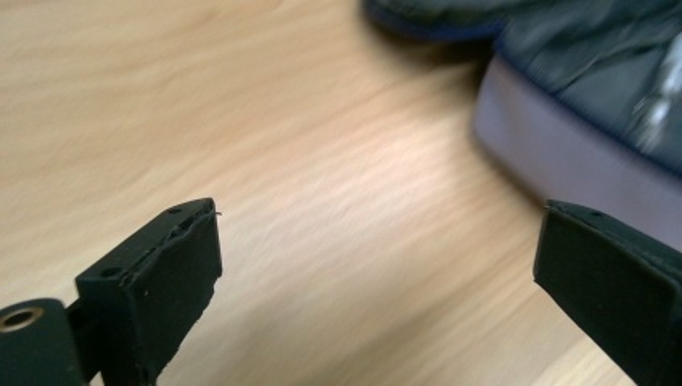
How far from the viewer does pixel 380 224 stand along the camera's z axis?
14.2cm

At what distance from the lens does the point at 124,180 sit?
139 mm

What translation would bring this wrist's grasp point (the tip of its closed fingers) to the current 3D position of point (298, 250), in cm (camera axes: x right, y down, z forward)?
(-2.6, 1.4, 1.9)

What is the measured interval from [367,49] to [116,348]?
0.183 metres

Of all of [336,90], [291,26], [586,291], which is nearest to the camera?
[586,291]

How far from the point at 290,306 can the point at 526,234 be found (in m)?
0.102

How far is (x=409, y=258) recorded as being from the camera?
13.6 centimetres

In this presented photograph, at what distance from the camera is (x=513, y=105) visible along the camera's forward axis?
144 millimetres

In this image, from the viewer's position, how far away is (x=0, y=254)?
0.120m

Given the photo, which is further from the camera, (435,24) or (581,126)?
(435,24)

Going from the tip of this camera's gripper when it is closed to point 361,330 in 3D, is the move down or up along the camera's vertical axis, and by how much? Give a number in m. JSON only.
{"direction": "down", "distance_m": 0.040}

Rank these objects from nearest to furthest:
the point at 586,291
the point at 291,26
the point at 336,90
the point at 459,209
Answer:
the point at 586,291, the point at 459,209, the point at 336,90, the point at 291,26

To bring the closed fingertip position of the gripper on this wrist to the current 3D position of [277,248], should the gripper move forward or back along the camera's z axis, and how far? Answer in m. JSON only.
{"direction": "forward", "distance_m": 0.018}

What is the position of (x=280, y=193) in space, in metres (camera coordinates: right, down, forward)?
(-0.025, 0.000, 0.144)

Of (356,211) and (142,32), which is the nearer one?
(356,211)

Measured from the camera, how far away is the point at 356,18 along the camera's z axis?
211 millimetres

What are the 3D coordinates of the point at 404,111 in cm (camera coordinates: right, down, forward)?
(3.2, -4.1, 17.5)

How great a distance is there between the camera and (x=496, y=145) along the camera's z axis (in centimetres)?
15.7

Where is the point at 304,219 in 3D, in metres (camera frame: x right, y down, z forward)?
(-0.014, 0.010, 0.139)

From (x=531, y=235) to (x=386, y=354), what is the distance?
0.080m

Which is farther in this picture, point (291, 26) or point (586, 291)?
point (291, 26)

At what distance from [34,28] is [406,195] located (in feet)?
0.672

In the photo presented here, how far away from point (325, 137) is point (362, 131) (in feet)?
0.060

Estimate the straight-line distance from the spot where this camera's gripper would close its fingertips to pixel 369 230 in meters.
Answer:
0.027

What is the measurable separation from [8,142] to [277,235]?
0.118 metres

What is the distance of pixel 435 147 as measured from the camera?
16.5 cm

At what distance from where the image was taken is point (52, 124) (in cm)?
14.9
